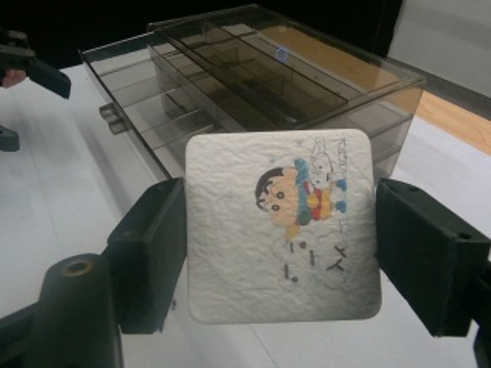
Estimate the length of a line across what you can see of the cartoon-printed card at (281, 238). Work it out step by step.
Actual size ≈ 5.2 cm
Edge pixels: (278, 133), (285, 321)
Size in the image = √((285 − 278)² + (321 − 133)²) = 188 px
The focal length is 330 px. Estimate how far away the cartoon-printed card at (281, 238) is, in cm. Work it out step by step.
Distance from the camera = focal length × actual size / size in the image = 330 × 5.2 / 188 = 9.1 cm
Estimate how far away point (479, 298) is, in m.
0.066
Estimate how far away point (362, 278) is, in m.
0.091
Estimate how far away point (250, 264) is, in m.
0.092
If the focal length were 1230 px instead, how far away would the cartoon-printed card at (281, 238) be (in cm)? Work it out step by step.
Distance from the camera = focal length × actual size / size in the image = 1230 × 5.2 / 188 = 34.0 cm
